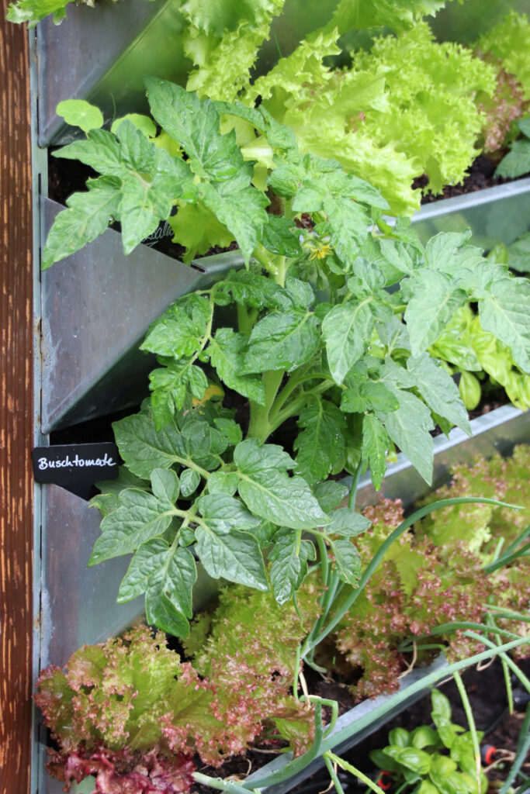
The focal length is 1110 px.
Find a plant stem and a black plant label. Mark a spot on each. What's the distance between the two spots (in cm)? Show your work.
Plant stem: at (385, 550), depth ≈ 92.7 cm
Black plant label: at (75, 465), depth ≈ 91.5 cm
Offset in the image plane ≈ 26.5 cm
Depth offset = 92.7 − 91.5 = 1.2 cm
Distance = √(offset in the image plane² + depth offset²) = √(26.5² + 1.2²) = 26.5 cm
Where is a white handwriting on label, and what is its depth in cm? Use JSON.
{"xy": [75, 462], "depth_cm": 91.5}
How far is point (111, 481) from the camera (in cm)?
94.1
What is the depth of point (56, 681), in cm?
88.7
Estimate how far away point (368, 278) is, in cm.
80.4
